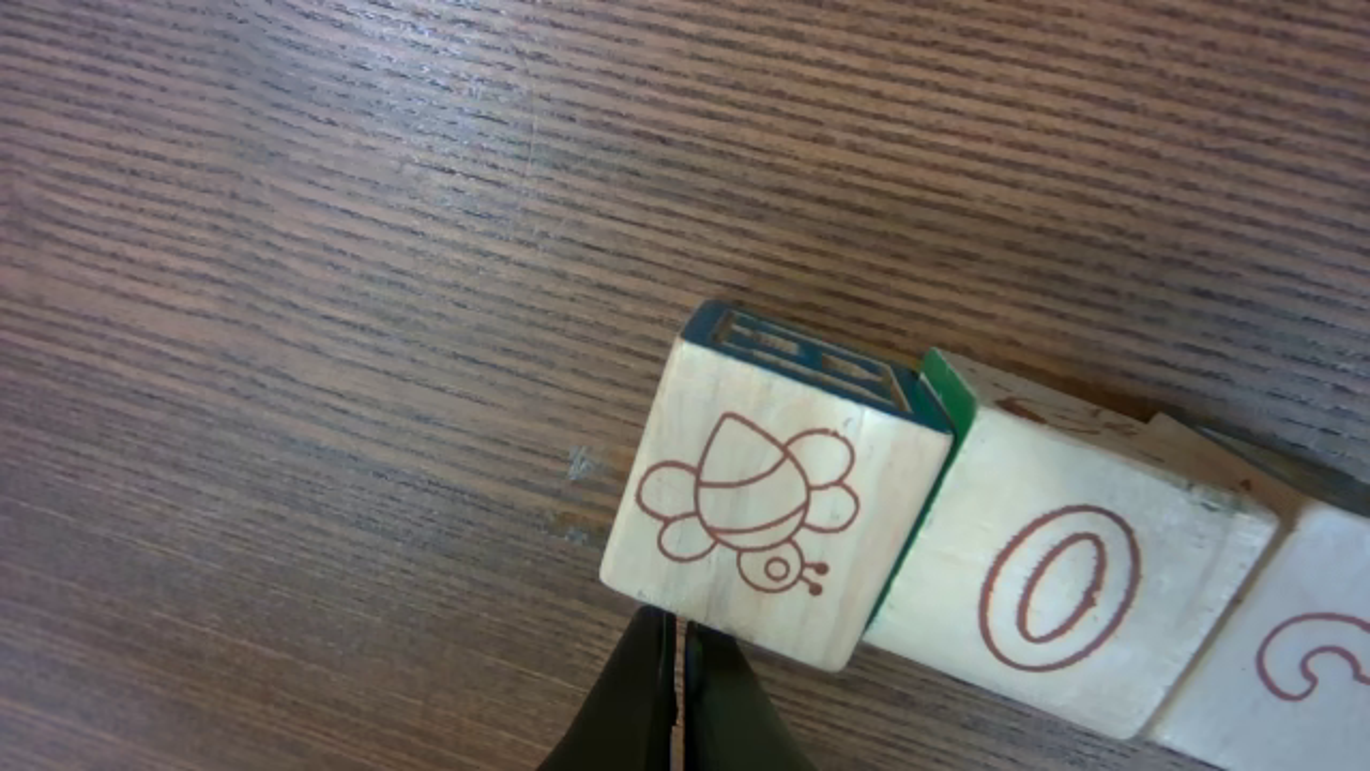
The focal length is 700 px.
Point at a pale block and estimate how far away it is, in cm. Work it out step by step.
Position in the image: (1082, 555)
Edges: (931, 504), (1219, 615)
Span in the image = √((1219 − 931)² + (615 − 504)²) = 309 px
Physical span ≈ 3.0 cm
Depth = focal length × physical span ÷ span in the image = 700 × 3.0 ÷ 309 = 6.8 cm
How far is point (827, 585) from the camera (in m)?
0.073
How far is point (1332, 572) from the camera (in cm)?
6.5
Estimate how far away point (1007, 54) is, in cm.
8.4
